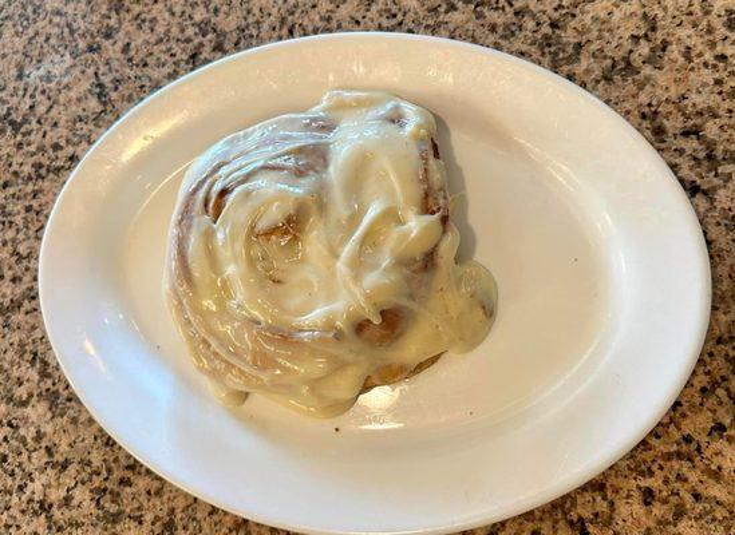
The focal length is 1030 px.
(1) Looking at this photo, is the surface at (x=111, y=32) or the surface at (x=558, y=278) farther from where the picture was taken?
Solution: The surface at (x=111, y=32), by depth.
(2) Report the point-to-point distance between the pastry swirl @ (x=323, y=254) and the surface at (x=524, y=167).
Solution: Roughly 9.8 cm.
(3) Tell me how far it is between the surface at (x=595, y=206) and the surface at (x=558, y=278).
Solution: Looks like 3.3 cm.
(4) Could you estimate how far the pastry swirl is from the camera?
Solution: The pastry swirl sits about 40.4 cm away.
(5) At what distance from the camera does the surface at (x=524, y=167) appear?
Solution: Maybe 43.8 cm.
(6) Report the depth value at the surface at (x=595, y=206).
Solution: 42.2 cm from the camera.
